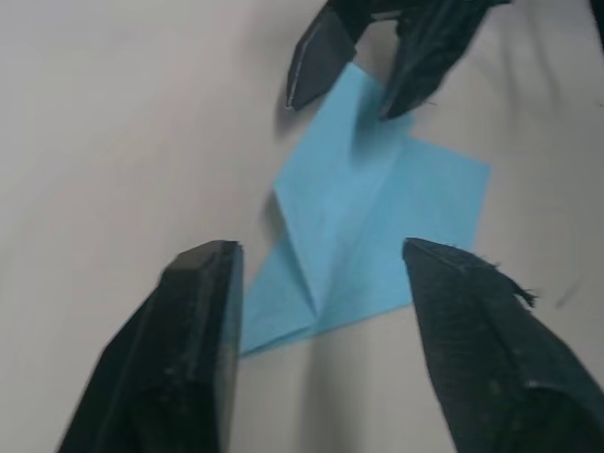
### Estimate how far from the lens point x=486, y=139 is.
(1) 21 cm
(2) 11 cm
1

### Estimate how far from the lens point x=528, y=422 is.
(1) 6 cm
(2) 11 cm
1

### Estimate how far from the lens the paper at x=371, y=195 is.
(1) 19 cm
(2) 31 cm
1

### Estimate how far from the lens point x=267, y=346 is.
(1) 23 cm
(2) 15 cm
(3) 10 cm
2

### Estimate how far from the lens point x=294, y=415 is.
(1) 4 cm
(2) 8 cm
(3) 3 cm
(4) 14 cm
4

